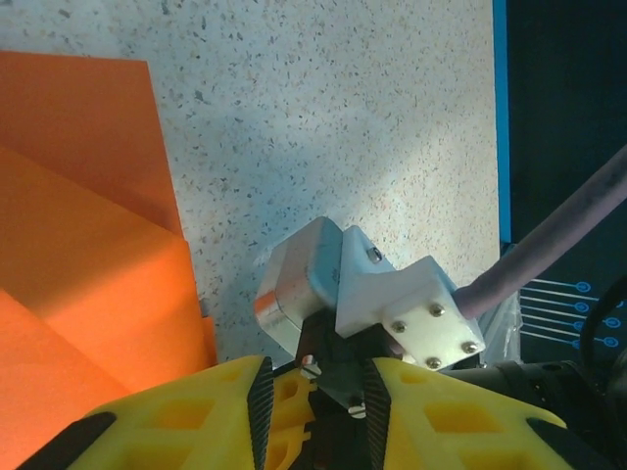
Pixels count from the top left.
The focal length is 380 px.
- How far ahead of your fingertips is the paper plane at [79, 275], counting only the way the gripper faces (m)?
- 0.035 meters
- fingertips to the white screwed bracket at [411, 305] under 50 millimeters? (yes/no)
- yes
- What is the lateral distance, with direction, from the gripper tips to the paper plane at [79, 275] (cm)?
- left 7.8 centimeters
